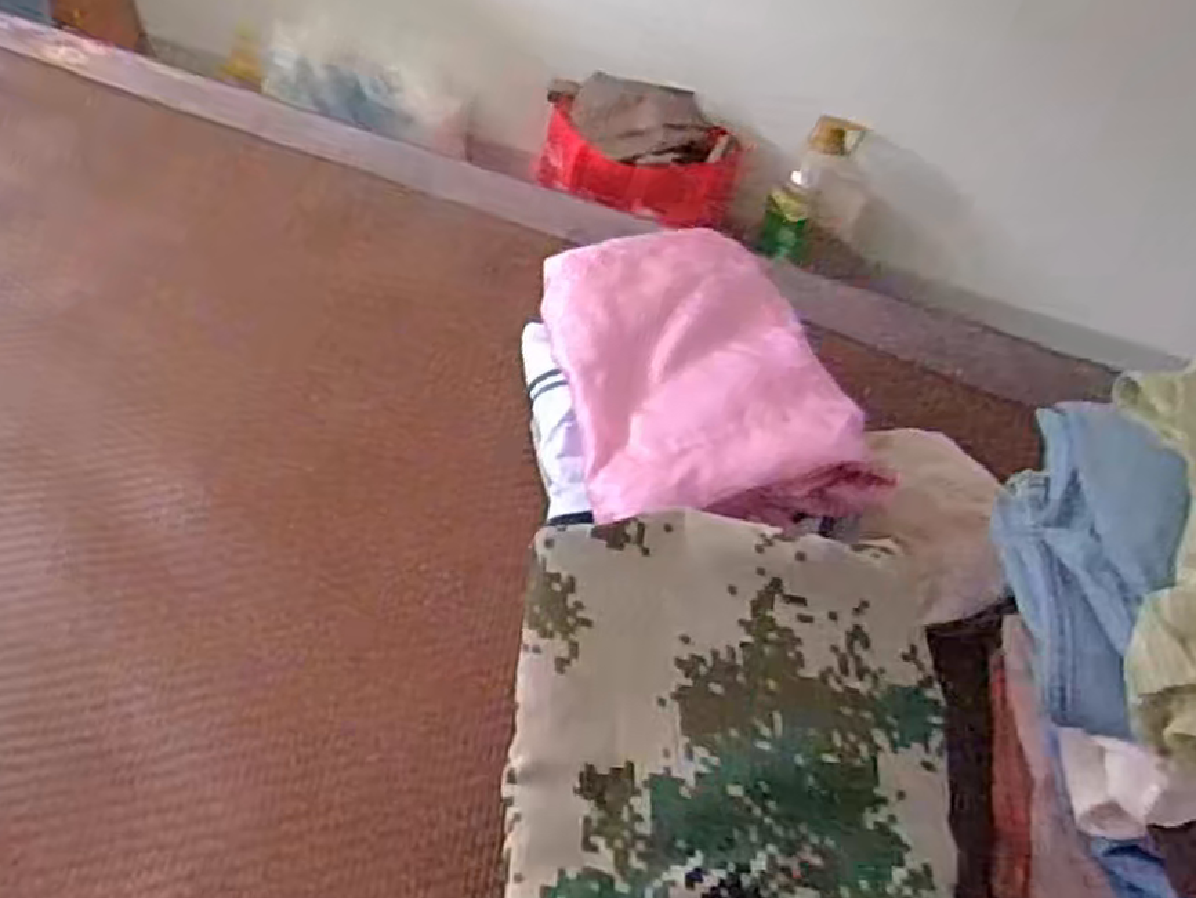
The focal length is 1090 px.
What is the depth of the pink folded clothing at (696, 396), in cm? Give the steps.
Edges: (544, 262), (890, 485)
True size ≈ 30.4 cm
Size in the image = √((890 − 544)² + (485 − 262)²) = 412 px
Depth = focal length × true size ÷ size in the image = 1090 × 30.4 ÷ 412 = 80.4 cm
